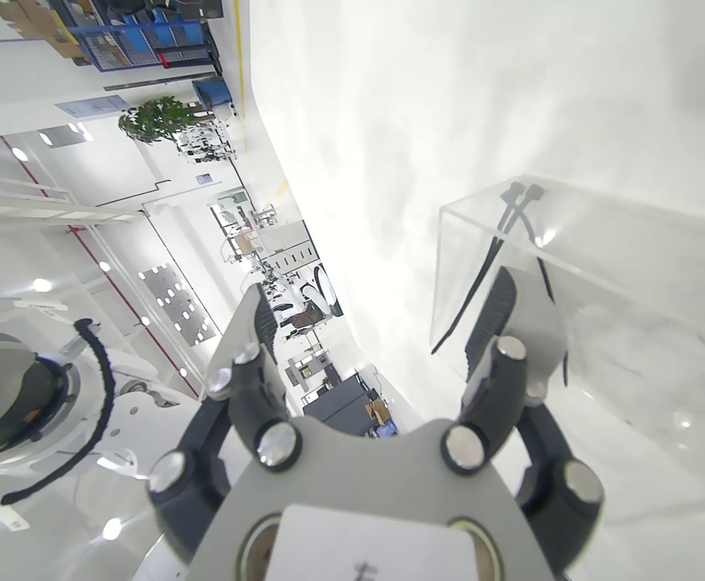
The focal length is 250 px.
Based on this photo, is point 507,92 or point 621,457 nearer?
point 507,92

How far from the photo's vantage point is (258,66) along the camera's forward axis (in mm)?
360

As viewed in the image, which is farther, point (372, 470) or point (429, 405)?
point (429, 405)

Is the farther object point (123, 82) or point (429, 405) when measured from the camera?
point (123, 82)

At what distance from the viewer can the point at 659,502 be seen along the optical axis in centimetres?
10.9

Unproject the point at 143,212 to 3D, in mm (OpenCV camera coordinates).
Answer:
(-6192, -1619, 6592)

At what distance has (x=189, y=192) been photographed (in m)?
6.48

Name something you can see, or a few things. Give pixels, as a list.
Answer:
- small clear box (579, 247)

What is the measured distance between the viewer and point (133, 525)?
5.34m

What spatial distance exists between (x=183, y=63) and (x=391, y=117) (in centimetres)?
588.2

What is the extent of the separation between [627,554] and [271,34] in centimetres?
51.4

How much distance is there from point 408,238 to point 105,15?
17.653 feet

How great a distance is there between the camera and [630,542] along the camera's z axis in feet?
0.43

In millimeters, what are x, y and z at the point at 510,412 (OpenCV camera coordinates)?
(36, 37, 64)

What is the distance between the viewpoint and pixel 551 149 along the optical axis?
0.299 feet

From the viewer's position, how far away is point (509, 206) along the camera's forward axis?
0.370ft

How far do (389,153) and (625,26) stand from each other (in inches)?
5.03

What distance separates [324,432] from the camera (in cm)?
6.6
